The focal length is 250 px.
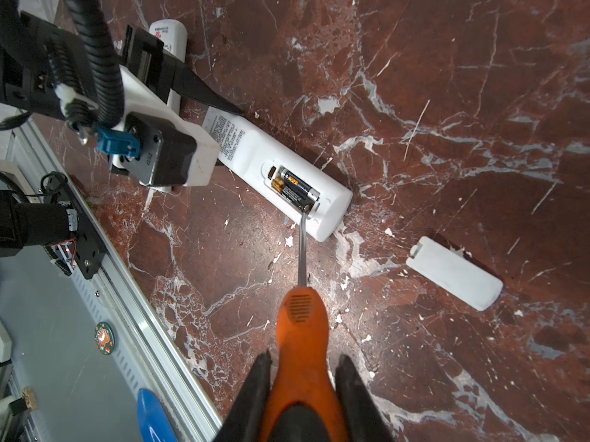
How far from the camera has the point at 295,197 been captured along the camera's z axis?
8.53 inches

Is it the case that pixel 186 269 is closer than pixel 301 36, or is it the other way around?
pixel 301 36

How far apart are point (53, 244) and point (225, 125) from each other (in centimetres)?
37.8

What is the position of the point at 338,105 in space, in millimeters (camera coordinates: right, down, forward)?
(39, -96, 221)

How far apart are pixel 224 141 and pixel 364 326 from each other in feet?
0.701

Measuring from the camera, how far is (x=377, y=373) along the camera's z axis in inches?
8.41

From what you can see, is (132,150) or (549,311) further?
(549,311)

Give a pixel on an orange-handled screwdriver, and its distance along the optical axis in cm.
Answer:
(301, 325), 8.5 cm

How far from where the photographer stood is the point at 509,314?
0.170 meters

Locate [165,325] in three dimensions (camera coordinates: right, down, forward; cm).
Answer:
(-17.6, 13.4, 34.3)

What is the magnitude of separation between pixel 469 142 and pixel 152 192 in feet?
1.190

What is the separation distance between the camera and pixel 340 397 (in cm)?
7.1

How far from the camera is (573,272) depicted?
15.5 centimetres

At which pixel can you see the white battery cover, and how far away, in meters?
(454,273), 0.179 meters

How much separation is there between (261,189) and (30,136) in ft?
1.948

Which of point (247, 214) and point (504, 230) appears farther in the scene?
point (247, 214)

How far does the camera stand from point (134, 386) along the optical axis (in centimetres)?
37.8

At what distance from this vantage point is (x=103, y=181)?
40.2 cm

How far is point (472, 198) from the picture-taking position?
178 millimetres
